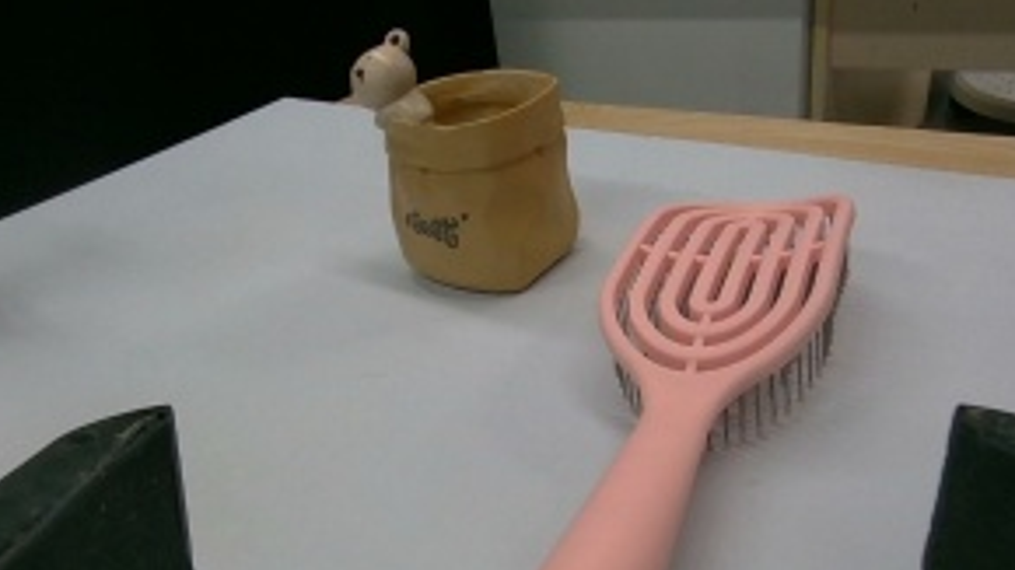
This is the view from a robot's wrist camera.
width (the small tan pouch) (m): 0.077
the pink hairbrush depth from viewpoint (m): 0.215
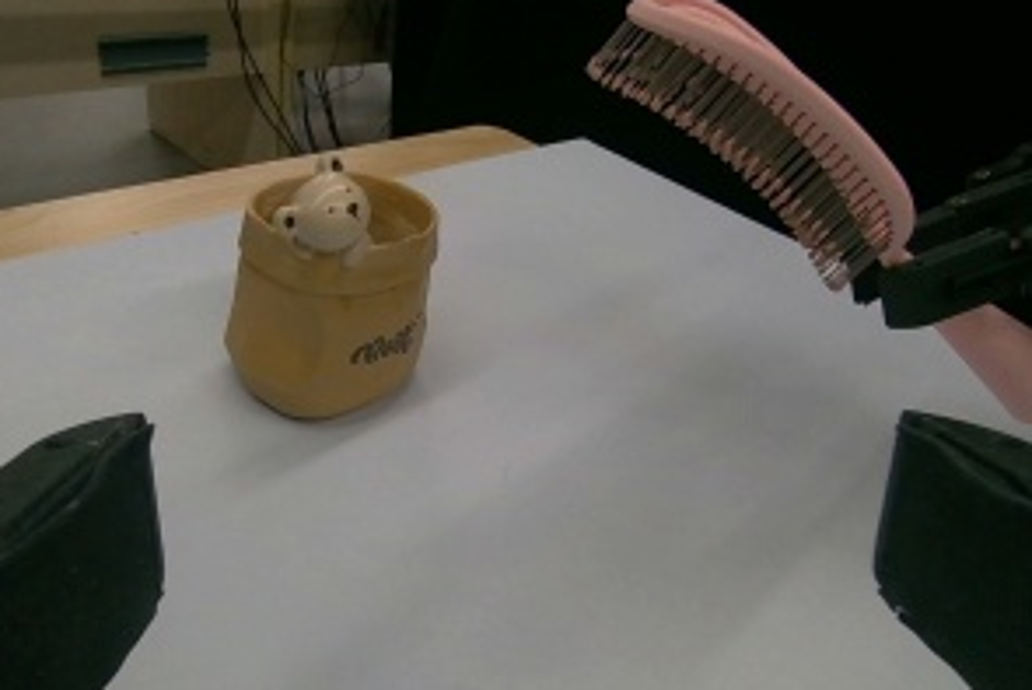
width (the pot) (m): 0.073
the pot depth from viewpoint (m): 0.285
